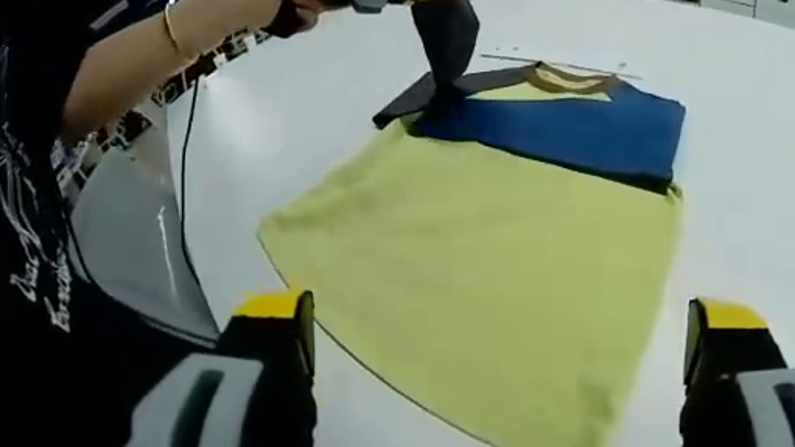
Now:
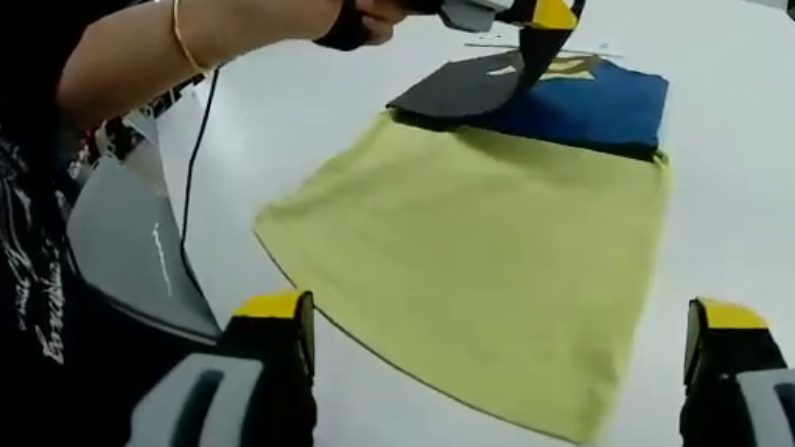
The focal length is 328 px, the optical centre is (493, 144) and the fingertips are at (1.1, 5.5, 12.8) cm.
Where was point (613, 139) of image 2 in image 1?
[627, 168]
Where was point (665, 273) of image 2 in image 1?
[671, 311]
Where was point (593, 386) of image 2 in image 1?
[592, 421]
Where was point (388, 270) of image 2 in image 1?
[391, 290]
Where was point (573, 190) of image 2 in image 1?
[583, 220]
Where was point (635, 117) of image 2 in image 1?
[650, 145]
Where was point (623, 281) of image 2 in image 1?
[628, 318]
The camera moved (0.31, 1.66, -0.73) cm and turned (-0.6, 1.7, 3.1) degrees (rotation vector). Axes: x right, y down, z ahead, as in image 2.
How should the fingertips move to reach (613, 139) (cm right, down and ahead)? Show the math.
Same point in image 1: (627, 168)
Lens distortion: too large to triangulate
Depth by eye ≈ 29.7 cm
Right of the camera ≈ 11.4 cm
Down from the camera ≈ -0.5 cm
From the fingertips = (right, down, depth) − fingertips = (11.4, -0.5, 29.7) − (1.1, 5.5, 12.8) = (10.3, -6.0, 16.9) cm
Would the fingertips close on that exact spot? no
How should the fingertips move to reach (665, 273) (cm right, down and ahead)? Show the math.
Same point in image 1: (671, 311)
Lens distortion: too large to triangulate
Depth by eye ≈ 18.8 cm
Right of the camera ≈ 11.6 cm
Down from the camera ≈ 8.7 cm
From the fingertips = (right, down, depth) − fingertips = (11.6, 8.7, 18.8) − (1.1, 5.5, 12.8) = (10.5, 3.2, 6.0) cm
Would the fingertips close on that exact spot? no
